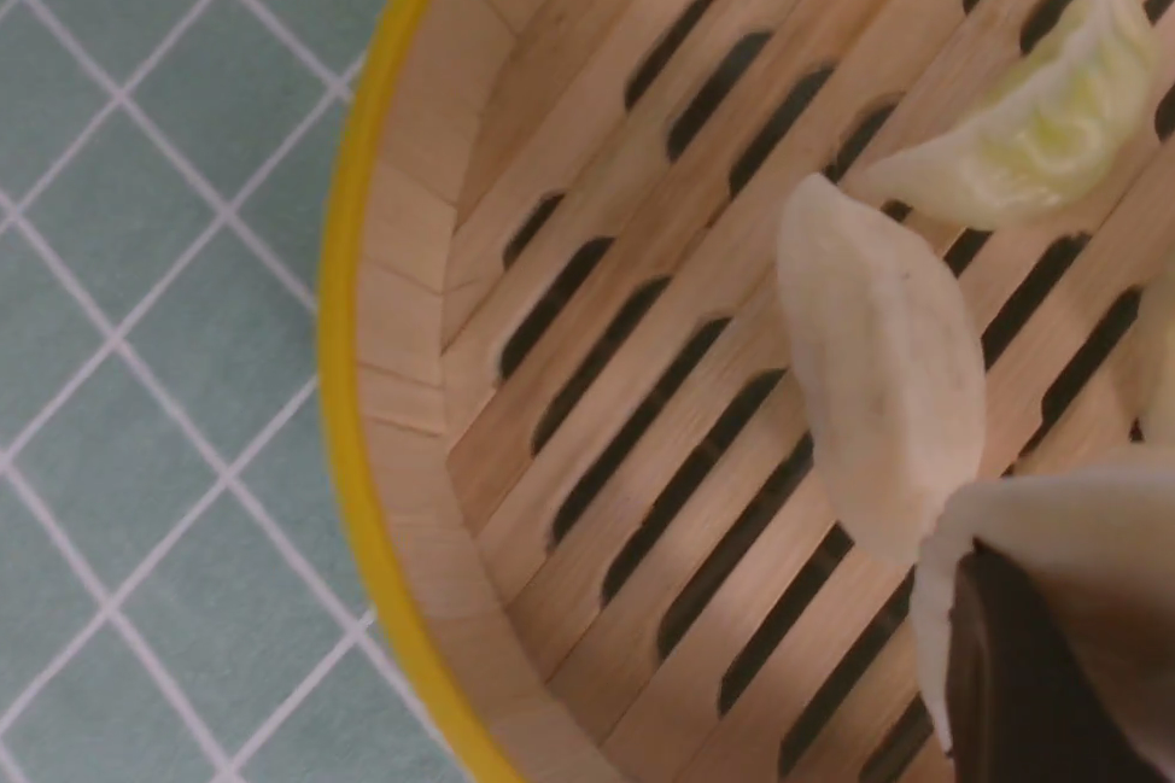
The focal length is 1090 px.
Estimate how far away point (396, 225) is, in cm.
19.7
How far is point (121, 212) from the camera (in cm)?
27.9
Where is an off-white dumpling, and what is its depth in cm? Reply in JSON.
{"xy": [1026, 157], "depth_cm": 17.7}
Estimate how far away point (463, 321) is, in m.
0.216
